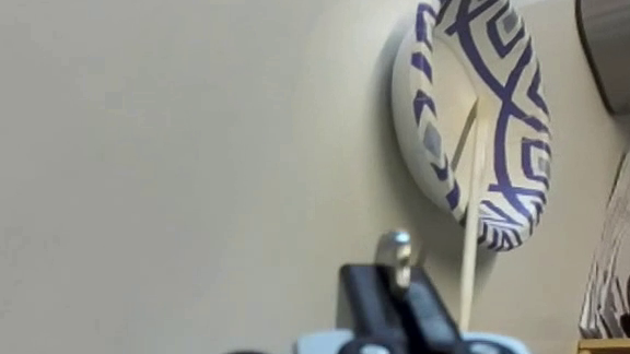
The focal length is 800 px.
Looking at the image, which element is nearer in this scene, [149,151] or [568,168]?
[149,151]

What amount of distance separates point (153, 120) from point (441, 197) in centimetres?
16.0

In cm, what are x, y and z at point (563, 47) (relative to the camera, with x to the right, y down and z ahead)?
(18.2, -9.5, 62.9)

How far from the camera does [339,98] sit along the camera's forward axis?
1.248 ft

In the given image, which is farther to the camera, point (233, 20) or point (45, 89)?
point (233, 20)

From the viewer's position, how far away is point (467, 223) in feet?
1.213

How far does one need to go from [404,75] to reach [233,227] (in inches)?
4.91

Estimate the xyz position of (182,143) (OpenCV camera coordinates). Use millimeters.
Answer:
(-49, -12, 293)

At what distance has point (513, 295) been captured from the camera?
502mm

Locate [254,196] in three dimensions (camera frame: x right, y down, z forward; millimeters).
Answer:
(-25, 8, 321)

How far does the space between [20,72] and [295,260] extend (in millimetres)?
142

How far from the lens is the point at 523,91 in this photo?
1.583 feet

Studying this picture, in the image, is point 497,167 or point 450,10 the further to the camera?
point 497,167

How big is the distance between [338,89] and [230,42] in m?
0.073

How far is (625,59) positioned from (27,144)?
53.6 cm

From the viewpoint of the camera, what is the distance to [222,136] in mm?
311

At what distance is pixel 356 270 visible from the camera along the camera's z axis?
16.9cm

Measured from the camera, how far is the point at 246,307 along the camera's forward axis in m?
0.308

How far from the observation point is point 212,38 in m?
0.315

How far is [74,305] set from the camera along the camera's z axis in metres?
0.244

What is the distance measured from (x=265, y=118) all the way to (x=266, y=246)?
2.09 inches

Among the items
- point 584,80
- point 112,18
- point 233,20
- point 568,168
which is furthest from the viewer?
point 584,80

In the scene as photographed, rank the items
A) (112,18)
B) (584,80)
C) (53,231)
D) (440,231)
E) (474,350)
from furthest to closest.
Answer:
(584,80)
(440,231)
(112,18)
(53,231)
(474,350)
